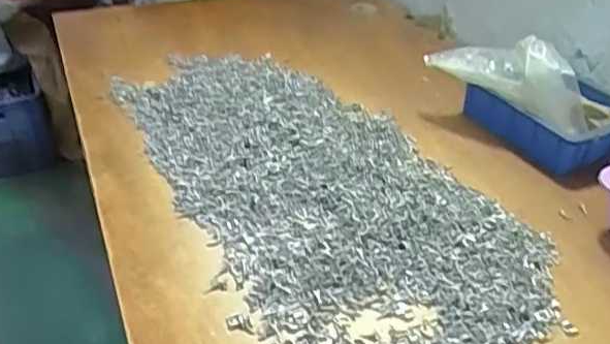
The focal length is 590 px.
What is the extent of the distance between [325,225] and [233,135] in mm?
278

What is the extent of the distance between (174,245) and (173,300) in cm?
10.4

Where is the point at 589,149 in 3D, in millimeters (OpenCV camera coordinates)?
(410, -33, 837)

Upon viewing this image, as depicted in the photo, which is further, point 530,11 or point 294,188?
point 530,11

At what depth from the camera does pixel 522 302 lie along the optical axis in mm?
661

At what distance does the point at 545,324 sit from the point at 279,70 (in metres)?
0.70

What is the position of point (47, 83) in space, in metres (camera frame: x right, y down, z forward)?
(-1.169, -0.404, 2.682)

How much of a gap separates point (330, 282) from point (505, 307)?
0.20 meters

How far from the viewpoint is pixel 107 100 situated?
1175mm

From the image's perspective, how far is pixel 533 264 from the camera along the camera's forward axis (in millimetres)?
710

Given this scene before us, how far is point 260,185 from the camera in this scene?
850 mm

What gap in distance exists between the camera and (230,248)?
0.76m

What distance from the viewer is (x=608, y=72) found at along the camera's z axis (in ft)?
3.00

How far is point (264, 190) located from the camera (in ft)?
2.77

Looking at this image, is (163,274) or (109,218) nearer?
(163,274)

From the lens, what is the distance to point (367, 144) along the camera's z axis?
0.91 metres

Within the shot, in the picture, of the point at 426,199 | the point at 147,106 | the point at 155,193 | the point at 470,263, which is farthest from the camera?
the point at 147,106

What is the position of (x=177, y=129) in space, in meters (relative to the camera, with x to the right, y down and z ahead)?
(-0.227, -0.075, 1.042)

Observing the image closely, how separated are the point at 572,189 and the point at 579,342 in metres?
0.29

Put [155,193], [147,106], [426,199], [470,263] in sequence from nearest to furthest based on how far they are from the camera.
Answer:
[470,263], [426,199], [155,193], [147,106]

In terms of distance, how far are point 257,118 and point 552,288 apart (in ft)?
1.78

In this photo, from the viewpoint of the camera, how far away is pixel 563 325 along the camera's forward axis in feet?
2.12
